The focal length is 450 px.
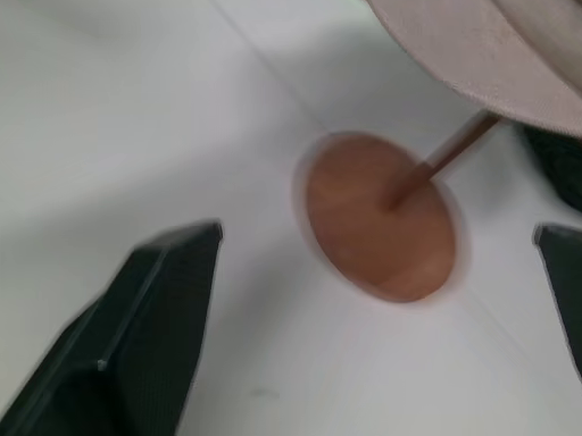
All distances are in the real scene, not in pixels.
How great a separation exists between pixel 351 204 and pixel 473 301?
111 millimetres

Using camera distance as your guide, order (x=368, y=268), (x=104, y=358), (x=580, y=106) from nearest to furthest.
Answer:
(x=104, y=358) < (x=580, y=106) < (x=368, y=268)

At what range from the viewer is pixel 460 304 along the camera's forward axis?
11.97 inches

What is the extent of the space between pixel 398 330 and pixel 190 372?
207mm

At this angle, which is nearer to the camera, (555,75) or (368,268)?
(555,75)

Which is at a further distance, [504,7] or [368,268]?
[368,268]

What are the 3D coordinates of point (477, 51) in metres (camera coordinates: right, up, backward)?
(0.067, 0.060, -0.156)

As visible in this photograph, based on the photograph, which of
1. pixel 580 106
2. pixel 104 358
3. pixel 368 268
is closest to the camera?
pixel 104 358

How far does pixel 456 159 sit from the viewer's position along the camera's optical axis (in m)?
0.24

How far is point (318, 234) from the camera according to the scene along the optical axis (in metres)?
0.27

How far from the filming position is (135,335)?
0.207ft

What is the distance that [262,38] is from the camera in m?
0.35

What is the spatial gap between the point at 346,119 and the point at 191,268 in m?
0.28

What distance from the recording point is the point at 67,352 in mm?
61

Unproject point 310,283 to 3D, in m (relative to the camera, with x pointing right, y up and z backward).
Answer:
(0.011, -0.037, -0.253)

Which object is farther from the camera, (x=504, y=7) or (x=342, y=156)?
(x=342, y=156)

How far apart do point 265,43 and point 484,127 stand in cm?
19.8

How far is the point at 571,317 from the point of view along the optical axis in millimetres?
87

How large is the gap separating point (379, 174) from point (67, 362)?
0.29 meters

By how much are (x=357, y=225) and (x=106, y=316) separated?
23.7 centimetres

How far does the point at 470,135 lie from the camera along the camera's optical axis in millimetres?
224

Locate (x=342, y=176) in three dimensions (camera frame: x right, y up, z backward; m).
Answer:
(0.036, 0.029, -0.309)

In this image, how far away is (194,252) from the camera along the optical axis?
8.5 centimetres
